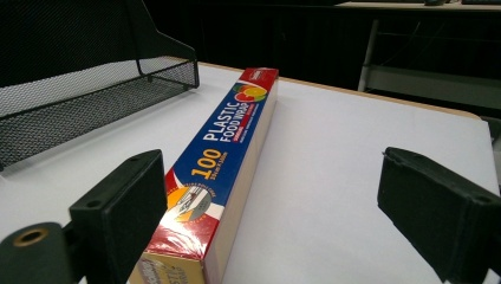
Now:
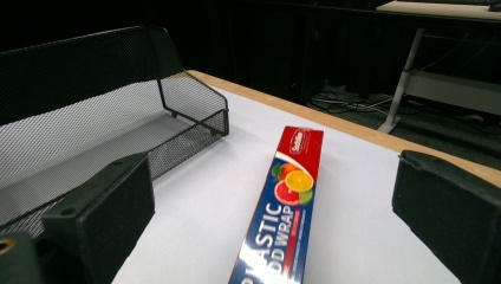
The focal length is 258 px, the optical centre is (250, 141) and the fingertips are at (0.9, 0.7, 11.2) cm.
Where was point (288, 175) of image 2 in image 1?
[246, 90]
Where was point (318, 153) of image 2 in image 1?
[272, 80]
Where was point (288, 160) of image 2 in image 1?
[247, 83]
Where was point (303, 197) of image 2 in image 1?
[256, 98]
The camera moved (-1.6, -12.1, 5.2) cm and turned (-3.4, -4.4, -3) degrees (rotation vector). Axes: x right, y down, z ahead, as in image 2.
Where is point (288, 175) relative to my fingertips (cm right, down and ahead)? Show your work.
Match in image 1: (246, 90)
Lens distortion: small
Corrected for the turn = (246, 90) rotated by (3.4, 4.4, 3) degrees = (269, 74)
Shift in y = 74 - 175 = -101 px
Pixels from centre = 74 - 141 = -67 px
Depth = (focal length · move down - pixels from centre · move ahead) / shift = (258 · (-12.1) - (-67) · 5.2) / (-101) = (-3121.8 - (-348.4)) / (-101) = -2773.4 / (-101) = 27.5 cm
Right of the camera = (x - centre x) · depth / focal length = (288 - 250) · 27.5 / 258 = 4.1 cm
Down from the camera = (y - centre y) · depth / focal length = (175 - 141) · 27.5 / 258 = 3.6 cm
From the fingertips = (right, down, depth) - fingertips = (4.1, 3.6, 27.5) - (0.9, 0.7, 11.2) = (3.2, 2.9, 16.3) cm
Between the fingers? no
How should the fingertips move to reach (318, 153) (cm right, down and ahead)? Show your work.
Match in image 1: (272, 80)
Lens distortion: small
Corrected for the turn = (272, 80) rotated by (3.4, 4.4, 3) degrees = (296, 65)
Shift in y = 65 - 153 = -88 px
Pixels from centre = 65 - 141 = -76 px
Depth = (focal length · move down - pixels from centre · move ahead) / shift = (258 · (-12.1) - (-76) · 5.2) / (-88) = (-3121.8 - (-395.2)) / (-88) = -2726.6 / (-88) = 31.0 cm
Right of the camera = (x - centre x) · depth / focal length = (318 - 250) · 31.0 / 258 = 8.2 cm
Down from the camera = (y - centre y) · depth / focal length = (153 - 141) · 31.0 / 258 = 1.4 cm
From the fingertips = (right, down, depth) - fingertips = (8.2, 1.4, 31.0) - (0.9, 0.7, 11.2) = (7.3, 0.7, 19.8) cm
Between the fingers? no
